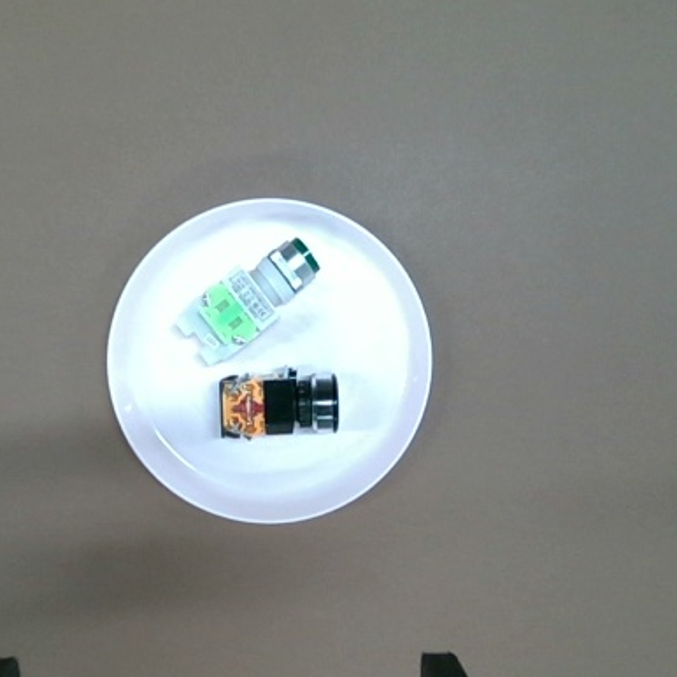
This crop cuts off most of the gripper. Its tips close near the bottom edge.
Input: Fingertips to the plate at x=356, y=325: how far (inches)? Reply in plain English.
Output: Straight-line range from the fingertips to the plate: 10.6 in.
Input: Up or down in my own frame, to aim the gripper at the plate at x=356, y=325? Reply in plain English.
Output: In gripper coordinates, the vertical direction toward the plate at x=356, y=325 is up.
